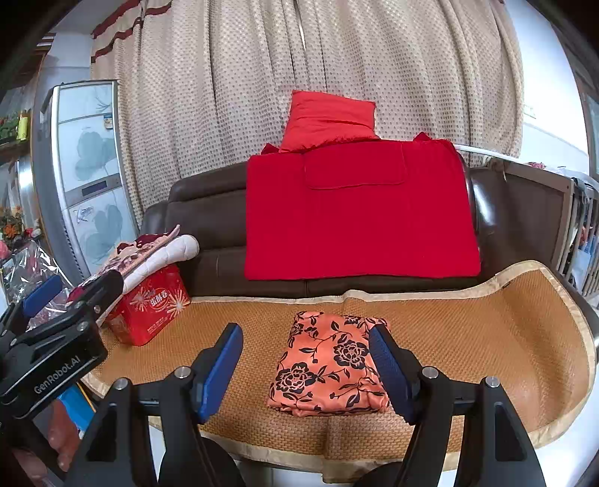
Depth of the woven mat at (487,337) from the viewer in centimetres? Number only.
43.3
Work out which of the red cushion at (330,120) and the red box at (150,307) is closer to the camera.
red box
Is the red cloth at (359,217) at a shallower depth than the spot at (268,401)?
No.
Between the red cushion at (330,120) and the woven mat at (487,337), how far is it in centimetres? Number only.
100.7
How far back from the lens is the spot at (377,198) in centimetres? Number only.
77.4
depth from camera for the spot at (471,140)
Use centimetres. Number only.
84.7
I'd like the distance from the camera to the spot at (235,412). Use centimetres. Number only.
40.5
